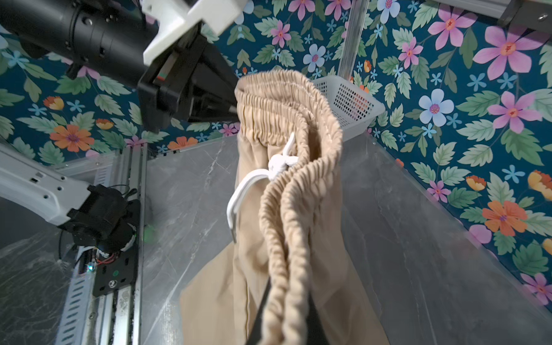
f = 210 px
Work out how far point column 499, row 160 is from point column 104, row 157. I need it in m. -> 1.027 m
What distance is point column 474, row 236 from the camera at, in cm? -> 49.7 cm
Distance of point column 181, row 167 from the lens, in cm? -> 63.4 cm
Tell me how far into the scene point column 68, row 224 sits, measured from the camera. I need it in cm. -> 35.5 cm
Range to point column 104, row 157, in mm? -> 657 mm
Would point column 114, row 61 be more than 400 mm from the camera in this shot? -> no
